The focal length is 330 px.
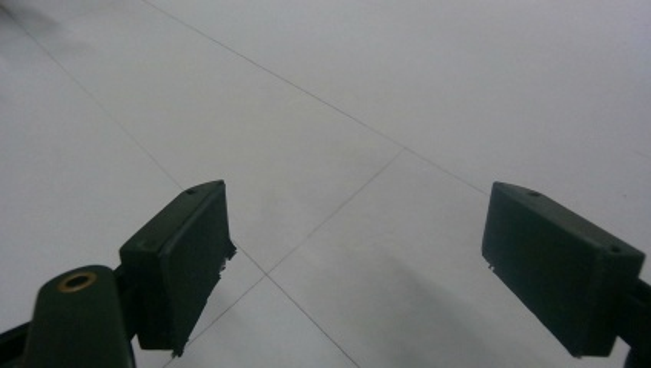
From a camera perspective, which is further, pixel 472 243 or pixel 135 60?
pixel 135 60

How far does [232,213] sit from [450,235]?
3.75 inches

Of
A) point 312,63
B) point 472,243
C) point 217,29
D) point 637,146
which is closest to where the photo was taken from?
point 472,243

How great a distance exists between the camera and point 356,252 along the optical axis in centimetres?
13.6

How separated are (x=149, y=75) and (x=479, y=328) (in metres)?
0.237

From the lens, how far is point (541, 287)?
0.245 feet

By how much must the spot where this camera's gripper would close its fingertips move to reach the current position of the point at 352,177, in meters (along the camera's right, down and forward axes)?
(0.004, -0.010, 0.048)

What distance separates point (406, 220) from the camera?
14.4 cm

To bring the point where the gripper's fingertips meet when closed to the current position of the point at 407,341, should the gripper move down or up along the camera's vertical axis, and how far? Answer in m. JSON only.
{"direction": "down", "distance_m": 0.048}

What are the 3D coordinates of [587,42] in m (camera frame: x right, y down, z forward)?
(0.179, -0.097, 0.226)

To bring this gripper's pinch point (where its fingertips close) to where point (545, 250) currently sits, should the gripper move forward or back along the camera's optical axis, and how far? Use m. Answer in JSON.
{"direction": "back", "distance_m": 0.040}

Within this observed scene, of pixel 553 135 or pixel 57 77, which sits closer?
pixel 553 135

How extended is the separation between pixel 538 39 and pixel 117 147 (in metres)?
0.279

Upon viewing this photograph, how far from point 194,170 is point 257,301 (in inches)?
3.06

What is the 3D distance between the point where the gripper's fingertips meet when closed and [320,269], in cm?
3.5

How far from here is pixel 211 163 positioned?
0.171m

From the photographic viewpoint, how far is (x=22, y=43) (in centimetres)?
25.7

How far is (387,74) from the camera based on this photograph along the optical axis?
0.212 meters

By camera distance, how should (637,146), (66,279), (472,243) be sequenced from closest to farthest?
(66,279) → (472,243) → (637,146)

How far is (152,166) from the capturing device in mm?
171

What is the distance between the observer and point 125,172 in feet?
0.556

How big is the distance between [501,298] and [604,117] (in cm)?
13.0

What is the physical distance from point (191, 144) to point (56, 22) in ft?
0.709

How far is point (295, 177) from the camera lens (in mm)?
163

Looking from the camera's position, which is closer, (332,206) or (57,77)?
(332,206)

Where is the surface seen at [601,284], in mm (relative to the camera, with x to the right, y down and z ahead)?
(51, 19, 61)

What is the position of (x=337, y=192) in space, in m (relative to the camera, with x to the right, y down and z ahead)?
(0.006, 0.004, 0.156)
